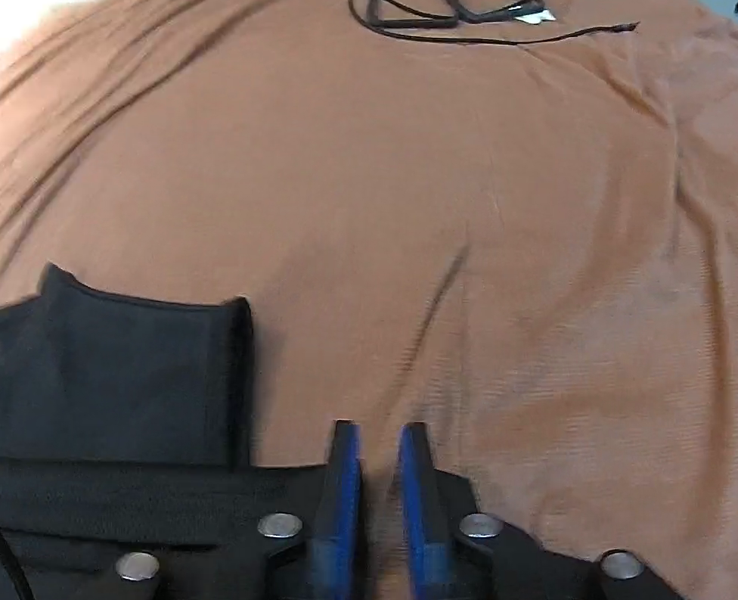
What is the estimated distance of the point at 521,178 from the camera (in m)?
0.258

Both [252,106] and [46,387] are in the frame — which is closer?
[46,387]

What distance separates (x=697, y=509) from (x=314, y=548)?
0.169 metres

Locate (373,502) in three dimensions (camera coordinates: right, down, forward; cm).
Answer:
(0.2, 7.4, 16.2)

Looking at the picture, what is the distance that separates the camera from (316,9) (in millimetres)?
434

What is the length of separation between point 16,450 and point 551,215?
1.031 ft

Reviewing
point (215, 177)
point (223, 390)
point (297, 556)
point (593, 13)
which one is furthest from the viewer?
point (593, 13)

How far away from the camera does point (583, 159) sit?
0.849ft

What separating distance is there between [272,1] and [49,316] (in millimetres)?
426

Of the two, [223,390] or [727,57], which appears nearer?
[223,390]

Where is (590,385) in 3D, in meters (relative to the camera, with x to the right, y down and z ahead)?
(0.095, 0.036, 0.183)

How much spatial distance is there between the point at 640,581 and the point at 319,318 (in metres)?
0.188

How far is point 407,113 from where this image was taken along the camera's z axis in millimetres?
312

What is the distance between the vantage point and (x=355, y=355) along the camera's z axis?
0.212 meters

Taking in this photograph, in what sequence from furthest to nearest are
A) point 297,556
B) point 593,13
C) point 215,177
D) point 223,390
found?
point 593,13 > point 215,177 > point 223,390 > point 297,556

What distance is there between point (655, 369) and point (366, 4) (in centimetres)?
44.4

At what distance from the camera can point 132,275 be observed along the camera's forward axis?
0.263 m

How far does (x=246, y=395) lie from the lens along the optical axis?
19.6cm

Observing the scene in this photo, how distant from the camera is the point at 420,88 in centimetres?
32.9

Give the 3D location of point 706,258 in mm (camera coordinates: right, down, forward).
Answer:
(177, -24, 201)

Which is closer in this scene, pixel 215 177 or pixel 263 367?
pixel 263 367

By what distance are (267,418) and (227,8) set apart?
48.6 centimetres

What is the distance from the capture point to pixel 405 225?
0.251 m
